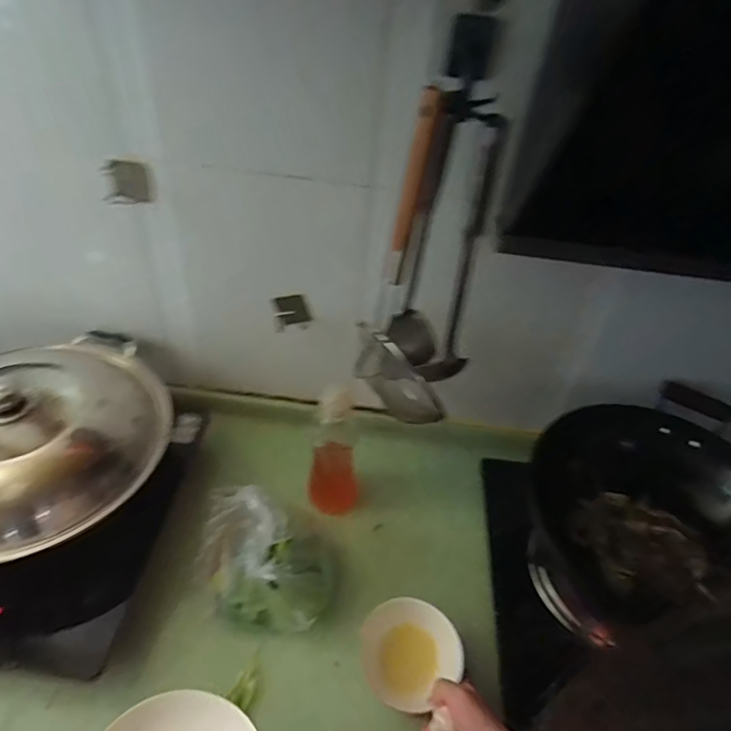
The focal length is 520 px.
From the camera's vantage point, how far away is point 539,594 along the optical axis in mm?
731

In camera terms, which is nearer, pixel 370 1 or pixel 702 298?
pixel 370 1

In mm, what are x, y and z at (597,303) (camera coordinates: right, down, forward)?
(362, -97, 808)

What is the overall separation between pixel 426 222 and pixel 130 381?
0.445m

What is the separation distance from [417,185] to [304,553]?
1.523 ft

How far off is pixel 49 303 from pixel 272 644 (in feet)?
2.114

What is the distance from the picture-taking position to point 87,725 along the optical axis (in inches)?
23.93

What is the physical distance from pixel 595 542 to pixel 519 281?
17.19 inches

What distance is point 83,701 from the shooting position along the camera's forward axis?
0.614m

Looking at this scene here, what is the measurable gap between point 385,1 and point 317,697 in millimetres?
782

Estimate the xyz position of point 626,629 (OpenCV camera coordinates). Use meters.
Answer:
(0.336, 0.340, 0.666)

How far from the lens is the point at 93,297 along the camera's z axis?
89.7 cm

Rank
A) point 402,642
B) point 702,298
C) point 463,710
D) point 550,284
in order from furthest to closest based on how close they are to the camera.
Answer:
point 550,284 > point 702,298 > point 402,642 > point 463,710

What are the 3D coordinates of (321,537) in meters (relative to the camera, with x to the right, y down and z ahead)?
(-0.060, 0.235, 0.707)

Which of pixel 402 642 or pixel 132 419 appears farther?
pixel 132 419

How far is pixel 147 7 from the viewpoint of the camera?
0.540 metres

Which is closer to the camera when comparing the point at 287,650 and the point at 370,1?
the point at 370,1

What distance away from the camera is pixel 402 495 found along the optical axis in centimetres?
82.6

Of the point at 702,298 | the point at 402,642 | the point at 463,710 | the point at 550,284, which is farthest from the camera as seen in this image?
the point at 550,284

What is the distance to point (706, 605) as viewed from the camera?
0.642 metres

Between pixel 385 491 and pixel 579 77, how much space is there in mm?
604

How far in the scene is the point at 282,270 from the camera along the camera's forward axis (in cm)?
71.7

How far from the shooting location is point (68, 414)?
0.669 m
